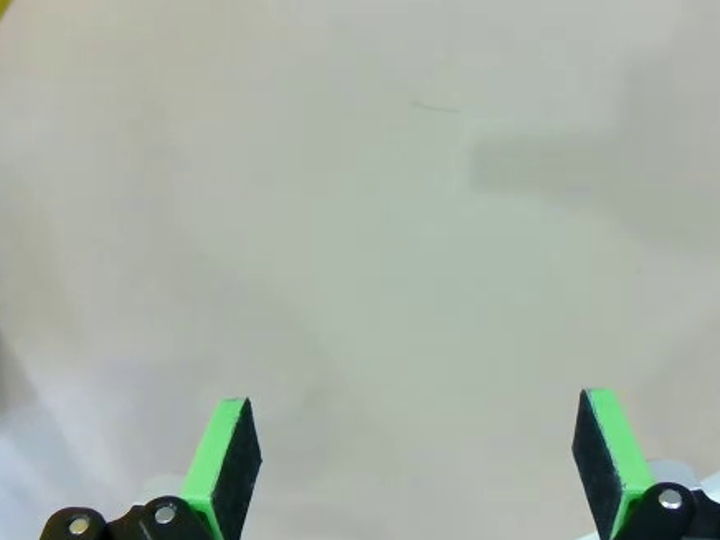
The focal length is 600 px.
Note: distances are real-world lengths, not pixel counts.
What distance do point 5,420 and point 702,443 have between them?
0.664 metres

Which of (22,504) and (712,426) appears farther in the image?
(22,504)

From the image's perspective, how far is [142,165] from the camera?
0.410 metres

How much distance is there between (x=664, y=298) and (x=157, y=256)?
34.5cm

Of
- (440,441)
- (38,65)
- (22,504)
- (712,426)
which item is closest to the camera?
(712,426)

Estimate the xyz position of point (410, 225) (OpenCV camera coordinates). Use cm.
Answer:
(3.0, -2.6, 35.5)

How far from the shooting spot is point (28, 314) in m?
0.505

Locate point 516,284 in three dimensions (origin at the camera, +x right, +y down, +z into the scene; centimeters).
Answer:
(9.1, 0.9, 34.3)

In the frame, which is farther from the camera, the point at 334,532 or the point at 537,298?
the point at 334,532

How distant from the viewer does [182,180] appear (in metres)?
0.401

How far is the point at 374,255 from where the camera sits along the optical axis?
36.9 cm

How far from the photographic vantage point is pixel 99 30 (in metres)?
0.391

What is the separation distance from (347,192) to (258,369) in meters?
0.149

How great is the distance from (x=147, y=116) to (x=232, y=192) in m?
0.086

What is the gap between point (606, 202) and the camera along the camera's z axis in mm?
312

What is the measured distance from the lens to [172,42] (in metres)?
0.374

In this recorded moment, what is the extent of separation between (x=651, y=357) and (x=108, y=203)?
0.394 meters

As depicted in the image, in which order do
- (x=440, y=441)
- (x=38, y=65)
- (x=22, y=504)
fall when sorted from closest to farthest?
(x=440, y=441) → (x=38, y=65) → (x=22, y=504)

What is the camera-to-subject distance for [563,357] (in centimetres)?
34.6

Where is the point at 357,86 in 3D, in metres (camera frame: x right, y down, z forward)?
(-0.002, -0.107, 0.341)

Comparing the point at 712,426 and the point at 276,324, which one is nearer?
the point at 712,426

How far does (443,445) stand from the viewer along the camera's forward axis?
1.287ft

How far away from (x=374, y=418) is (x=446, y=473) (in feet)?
0.209
